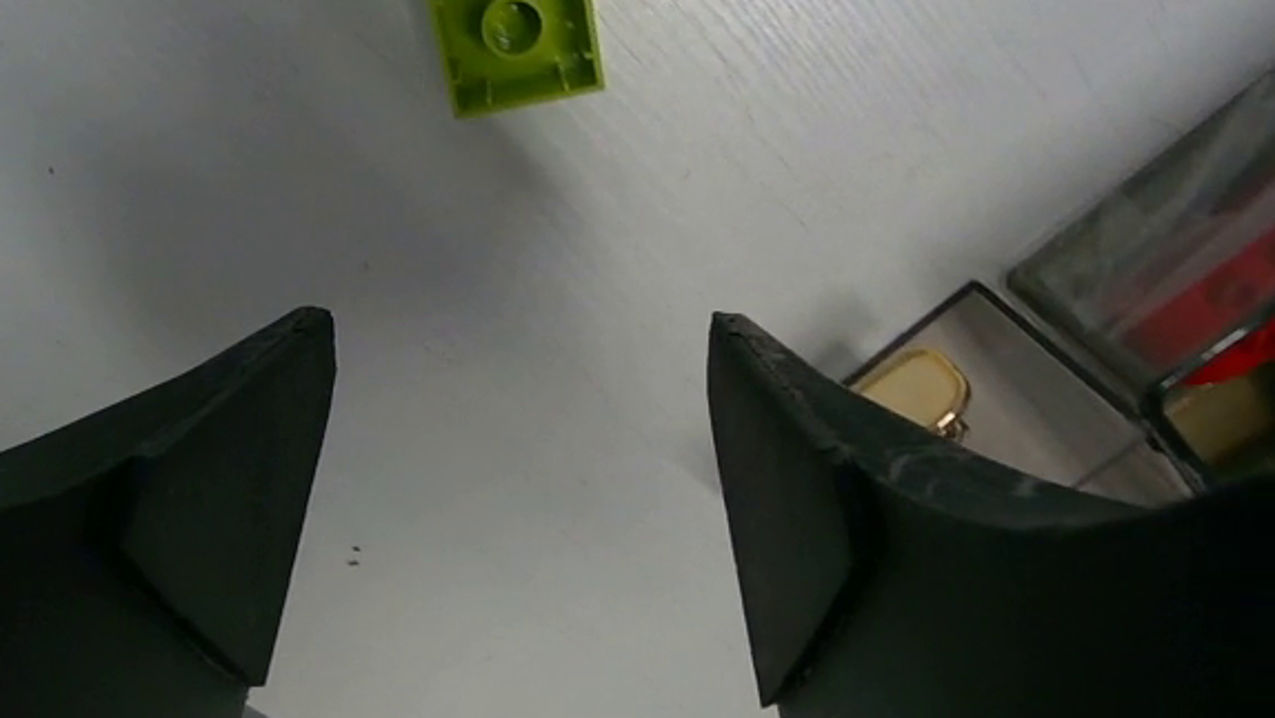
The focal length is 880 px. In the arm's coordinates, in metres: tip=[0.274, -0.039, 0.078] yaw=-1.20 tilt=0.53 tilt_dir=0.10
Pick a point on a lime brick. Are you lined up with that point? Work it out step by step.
Lime brick: pixel (509, 25)
Going straight down, the gripper lands at: (486, 201)
Gap right in the picture ≈ 0.004 m
Gap up in the picture ≈ 0.044 m
Picture right, in the arm's axes = (cos(yaw), sin(yaw)) = (cos(-1.20), sin(-1.20)) = (0.362, -0.932)
Picture up, in the arm's axes = (-sin(yaw), cos(yaw)) = (0.932, 0.362)
Move = gap right × picture right + gap up × picture up = 0.004 × (0.362, -0.932) + 0.044 × (0.932, 0.362) = (0.042, 0.012) m
Goal = tip + move = (0.274, -0.039) + (0.042, 0.012) = (0.316, -0.027) m
Distance to move = √(0.042² + 0.012²) = 0.044 m
Lined up (within 0.02 m)? 0.044 ≥ 0.02, so no
